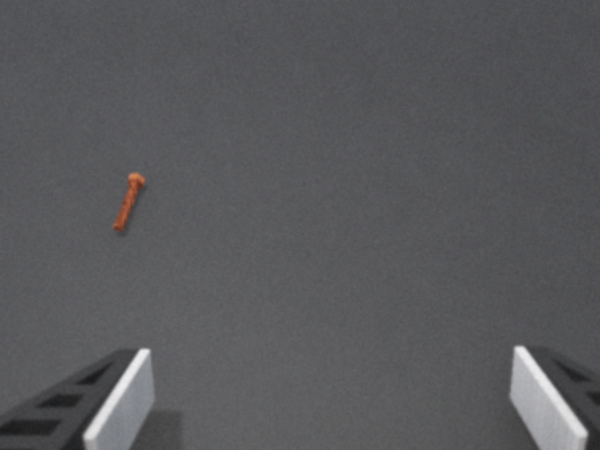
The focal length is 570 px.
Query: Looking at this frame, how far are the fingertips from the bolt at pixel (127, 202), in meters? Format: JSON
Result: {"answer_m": 0.089}
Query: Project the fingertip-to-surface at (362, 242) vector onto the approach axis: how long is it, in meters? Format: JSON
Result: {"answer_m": 0.044}
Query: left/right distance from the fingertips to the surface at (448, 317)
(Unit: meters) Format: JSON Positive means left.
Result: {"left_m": -0.030}
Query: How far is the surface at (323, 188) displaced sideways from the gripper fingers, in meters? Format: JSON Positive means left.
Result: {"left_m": 0.002}
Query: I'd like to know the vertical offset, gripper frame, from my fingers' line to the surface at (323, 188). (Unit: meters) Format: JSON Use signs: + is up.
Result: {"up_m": 0.030}
